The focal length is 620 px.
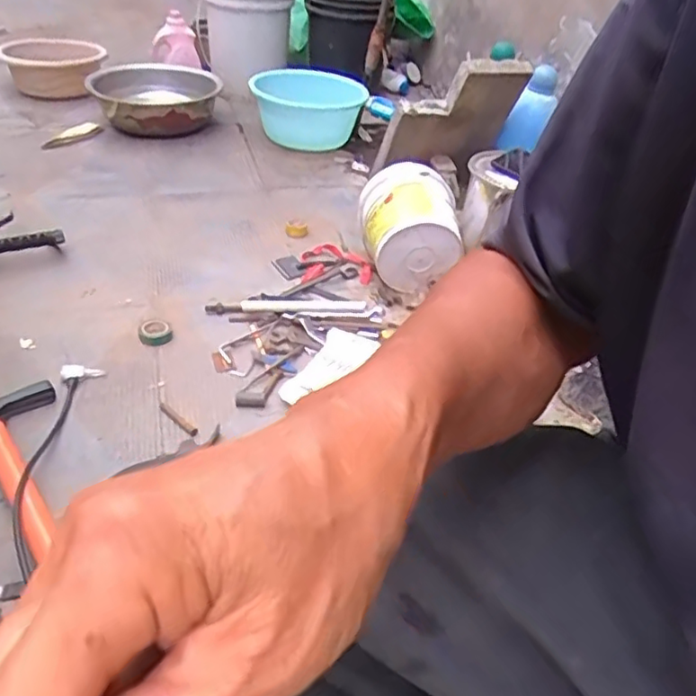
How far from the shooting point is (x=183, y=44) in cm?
194.2

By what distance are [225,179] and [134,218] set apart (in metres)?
0.281

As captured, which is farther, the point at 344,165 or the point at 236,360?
the point at 344,165

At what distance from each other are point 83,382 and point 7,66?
4.061 ft

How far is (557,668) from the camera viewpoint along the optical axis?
300mm

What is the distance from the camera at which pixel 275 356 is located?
1.092m

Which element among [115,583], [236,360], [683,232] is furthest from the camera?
[236,360]

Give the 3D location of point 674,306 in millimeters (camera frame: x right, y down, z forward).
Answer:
(131, -17, 251)

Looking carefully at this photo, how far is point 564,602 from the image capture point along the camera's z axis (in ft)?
1.016

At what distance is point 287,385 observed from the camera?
1.015 meters

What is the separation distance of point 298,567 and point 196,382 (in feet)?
3.009

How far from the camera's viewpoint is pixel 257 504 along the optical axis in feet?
0.471

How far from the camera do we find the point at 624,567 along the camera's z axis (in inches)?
12.13

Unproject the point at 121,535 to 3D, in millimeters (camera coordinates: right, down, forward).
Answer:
(-47, 39, 131)

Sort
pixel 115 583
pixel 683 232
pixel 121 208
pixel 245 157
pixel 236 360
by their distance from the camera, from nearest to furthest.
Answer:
pixel 115 583
pixel 683 232
pixel 236 360
pixel 121 208
pixel 245 157

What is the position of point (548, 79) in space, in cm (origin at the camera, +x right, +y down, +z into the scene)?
(48.3, -64.5, 149.7)

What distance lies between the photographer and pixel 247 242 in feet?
4.801

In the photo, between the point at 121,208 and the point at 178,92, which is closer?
the point at 121,208

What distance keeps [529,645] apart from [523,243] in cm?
19.7

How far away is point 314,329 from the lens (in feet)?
3.745

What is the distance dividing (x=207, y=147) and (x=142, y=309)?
0.757 m

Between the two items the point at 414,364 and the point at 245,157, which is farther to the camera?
the point at 245,157

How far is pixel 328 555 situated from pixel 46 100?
1982 mm
